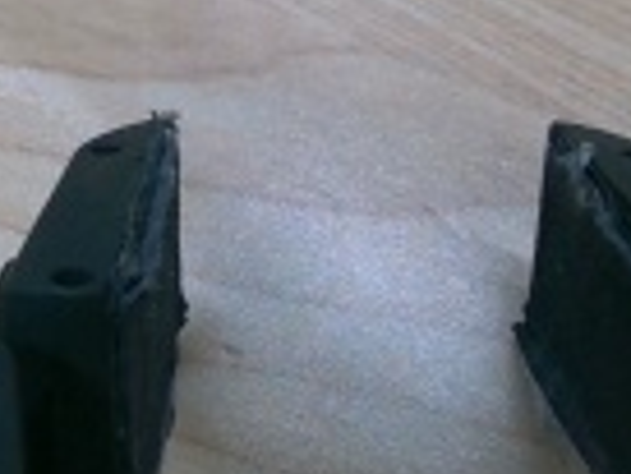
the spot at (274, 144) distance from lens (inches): 4.8
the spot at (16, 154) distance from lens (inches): 4.9
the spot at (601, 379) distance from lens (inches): 3.3
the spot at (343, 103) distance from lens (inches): 4.9
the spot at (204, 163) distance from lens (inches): 4.8
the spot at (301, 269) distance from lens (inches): 4.5
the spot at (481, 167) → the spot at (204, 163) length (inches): 1.3
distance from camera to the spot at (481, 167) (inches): 4.7
